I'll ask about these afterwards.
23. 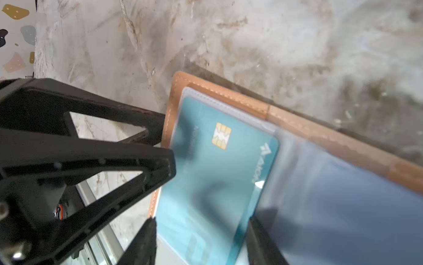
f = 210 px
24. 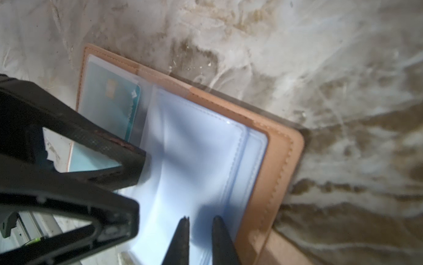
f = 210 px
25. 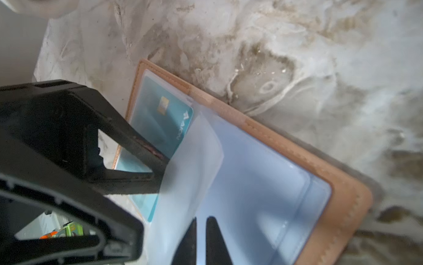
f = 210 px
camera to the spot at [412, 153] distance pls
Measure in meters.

0.076 m

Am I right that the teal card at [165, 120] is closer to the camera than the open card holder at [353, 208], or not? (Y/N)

N

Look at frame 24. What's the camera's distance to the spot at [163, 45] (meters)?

0.116 m

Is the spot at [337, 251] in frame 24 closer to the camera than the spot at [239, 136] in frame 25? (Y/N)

Y

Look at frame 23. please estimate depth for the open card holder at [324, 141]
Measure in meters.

0.079 m

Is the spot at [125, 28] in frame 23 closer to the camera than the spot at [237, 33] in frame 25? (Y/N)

N

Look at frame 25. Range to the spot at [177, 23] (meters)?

0.143 m

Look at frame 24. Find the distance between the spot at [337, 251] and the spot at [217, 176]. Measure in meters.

0.052 m

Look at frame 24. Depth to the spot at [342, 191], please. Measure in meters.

0.080 m

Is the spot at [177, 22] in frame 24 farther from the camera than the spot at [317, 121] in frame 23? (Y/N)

Y

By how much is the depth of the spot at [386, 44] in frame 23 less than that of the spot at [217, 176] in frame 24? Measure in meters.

0.033 m

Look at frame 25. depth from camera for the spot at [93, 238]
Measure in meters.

0.082 m

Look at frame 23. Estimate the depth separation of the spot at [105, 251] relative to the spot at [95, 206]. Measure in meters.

0.124 m

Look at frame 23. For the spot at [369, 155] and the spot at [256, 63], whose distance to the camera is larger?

the spot at [256, 63]

